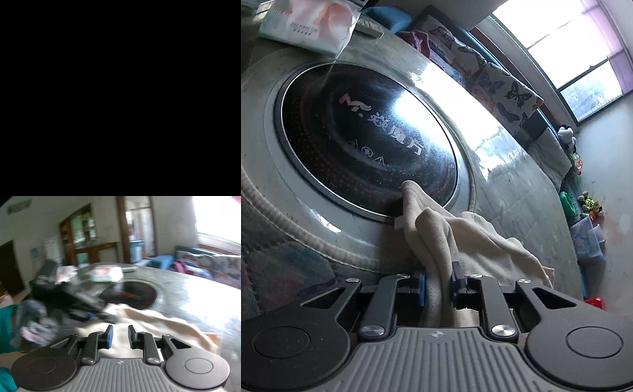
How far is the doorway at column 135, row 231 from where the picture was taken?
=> 3.51 m.
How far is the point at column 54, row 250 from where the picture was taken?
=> 3.38 m.
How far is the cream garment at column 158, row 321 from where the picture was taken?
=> 0.24 m.
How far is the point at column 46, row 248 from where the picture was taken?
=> 3.08 m.
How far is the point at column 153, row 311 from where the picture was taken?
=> 0.31 m.
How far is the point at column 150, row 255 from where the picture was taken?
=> 4.10 m.
